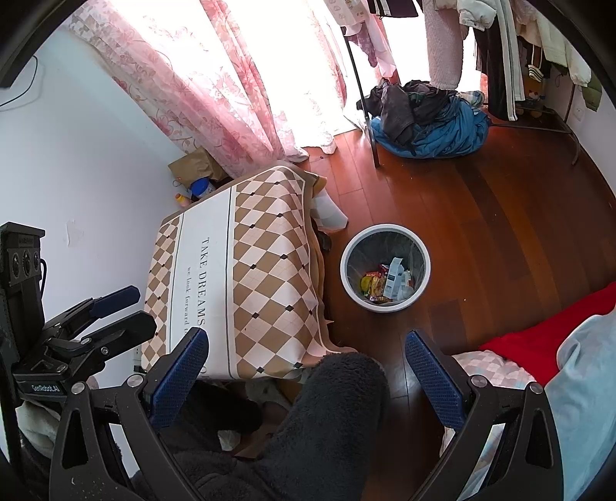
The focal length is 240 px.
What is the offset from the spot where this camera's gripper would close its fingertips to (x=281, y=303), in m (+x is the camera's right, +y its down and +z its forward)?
(-0.054, 0.051, 0.366)

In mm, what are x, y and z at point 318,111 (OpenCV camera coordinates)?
(58, -752, 1014)

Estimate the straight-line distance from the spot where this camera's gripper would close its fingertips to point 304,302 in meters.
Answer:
0.409

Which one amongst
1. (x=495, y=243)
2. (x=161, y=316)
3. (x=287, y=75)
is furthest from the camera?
(x=287, y=75)

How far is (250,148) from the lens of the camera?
115.3cm

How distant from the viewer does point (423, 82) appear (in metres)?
0.821

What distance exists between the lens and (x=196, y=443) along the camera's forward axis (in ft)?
1.255

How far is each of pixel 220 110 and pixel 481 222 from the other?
4.179 feet

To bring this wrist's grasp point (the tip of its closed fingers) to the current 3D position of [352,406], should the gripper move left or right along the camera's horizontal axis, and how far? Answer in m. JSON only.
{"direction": "right", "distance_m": 0.070}

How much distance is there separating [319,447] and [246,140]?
1275 millimetres

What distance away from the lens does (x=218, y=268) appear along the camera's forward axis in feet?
1.992

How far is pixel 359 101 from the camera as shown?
102.1 centimetres

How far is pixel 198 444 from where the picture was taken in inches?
15.16

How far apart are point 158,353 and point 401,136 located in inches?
48.45

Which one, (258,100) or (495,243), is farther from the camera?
(258,100)

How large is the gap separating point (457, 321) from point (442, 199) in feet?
1.733

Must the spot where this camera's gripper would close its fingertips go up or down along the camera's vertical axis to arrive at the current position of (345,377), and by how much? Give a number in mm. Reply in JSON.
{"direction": "down", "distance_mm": 148}

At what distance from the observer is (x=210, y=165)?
128.6cm

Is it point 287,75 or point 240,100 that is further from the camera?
point 240,100

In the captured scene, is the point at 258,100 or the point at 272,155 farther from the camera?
the point at 272,155

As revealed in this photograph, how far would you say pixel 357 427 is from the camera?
296 millimetres

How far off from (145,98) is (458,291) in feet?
5.692

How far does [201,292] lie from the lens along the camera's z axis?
598 millimetres

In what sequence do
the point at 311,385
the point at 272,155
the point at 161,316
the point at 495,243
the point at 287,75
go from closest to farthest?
the point at 311,385
the point at 161,316
the point at 495,243
the point at 287,75
the point at 272,155

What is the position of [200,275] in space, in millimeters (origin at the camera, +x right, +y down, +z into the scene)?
(-302, 39, 626)

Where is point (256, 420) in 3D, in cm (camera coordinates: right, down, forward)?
(-15.9, 50.7, 62.8)

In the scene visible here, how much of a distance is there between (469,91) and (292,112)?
0.897 m
